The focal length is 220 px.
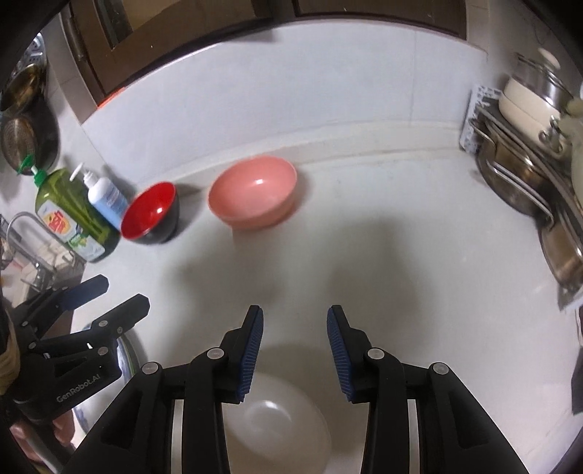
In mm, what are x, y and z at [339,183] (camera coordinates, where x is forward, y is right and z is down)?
(327, 68, -102)

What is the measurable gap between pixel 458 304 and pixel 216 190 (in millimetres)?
348

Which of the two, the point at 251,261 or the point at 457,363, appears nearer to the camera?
the point at 457,363

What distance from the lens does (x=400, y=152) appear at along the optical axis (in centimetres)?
34.9

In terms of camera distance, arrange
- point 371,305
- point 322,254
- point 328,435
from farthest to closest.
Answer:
point 322,254 → point 371,305 → point 328,435

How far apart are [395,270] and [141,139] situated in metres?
0.429

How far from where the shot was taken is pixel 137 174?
0.332m

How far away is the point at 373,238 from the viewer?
267mm

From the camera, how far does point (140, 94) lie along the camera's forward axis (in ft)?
0.696

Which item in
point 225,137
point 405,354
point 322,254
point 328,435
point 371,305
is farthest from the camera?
point 225,137

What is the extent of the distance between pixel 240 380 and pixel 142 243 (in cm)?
30.5

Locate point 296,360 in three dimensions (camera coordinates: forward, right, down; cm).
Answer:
(20.7, 0.2, 11.1)

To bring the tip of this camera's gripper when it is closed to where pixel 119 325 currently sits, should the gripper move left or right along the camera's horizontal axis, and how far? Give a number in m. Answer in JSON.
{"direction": "left", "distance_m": 0.106}

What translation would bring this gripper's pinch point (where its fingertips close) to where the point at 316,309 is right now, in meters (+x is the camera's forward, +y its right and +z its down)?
(0.104, 0.022, 0.027)

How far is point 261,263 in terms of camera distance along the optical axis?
0.900ft

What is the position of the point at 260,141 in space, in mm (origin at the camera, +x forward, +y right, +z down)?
(332, -55, -177)

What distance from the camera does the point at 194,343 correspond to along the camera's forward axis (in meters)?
0.232

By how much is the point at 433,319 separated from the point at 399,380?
183 mm

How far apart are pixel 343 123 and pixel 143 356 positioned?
462mm

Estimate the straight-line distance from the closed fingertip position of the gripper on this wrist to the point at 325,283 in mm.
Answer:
123

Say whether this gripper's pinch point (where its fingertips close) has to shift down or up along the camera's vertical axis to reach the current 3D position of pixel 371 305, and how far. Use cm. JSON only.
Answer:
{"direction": "down", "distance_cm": 2.2}

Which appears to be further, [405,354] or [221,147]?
[221,147]

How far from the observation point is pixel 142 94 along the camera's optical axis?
215 mm

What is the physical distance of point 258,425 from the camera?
173mm

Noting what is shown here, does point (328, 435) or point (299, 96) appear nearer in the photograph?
point (328, 435)

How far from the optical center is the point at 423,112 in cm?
29.6

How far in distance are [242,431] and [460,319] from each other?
26.4cm
